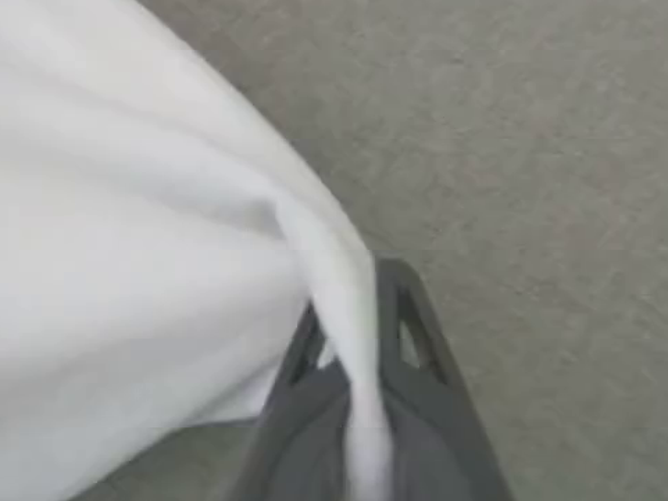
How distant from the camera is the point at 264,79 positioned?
17.0 centimetres

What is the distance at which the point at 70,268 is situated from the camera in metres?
0.142

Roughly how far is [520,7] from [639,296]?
0.295ft

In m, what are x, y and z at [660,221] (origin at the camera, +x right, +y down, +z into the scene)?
(0.088, -0.008, 0.181)

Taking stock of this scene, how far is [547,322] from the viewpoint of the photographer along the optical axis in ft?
0.547

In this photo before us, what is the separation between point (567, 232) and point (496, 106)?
39 millimetres

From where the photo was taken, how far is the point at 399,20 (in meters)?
0.185

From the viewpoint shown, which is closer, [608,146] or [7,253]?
[7,253]

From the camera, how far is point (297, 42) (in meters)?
0.176

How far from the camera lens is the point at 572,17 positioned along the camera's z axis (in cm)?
19.9

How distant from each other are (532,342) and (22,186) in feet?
0.398

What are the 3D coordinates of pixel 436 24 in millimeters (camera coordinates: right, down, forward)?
(29, -64, 187)

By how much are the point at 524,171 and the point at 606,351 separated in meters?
0.050

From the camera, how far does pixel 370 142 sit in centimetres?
17.2

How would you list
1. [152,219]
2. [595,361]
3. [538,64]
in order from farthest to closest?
[538,64] → [595,361] → [152,219]

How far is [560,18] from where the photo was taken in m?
0.198

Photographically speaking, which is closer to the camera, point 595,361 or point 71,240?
point 71,240

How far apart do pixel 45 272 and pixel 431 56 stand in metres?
0.110

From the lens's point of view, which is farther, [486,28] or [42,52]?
[486,28]

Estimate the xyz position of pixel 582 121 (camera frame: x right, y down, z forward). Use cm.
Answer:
(7.0, -3.6, 18.6)

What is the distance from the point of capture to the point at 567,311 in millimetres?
168

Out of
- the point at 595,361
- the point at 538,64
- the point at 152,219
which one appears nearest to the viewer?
the point at 152,219
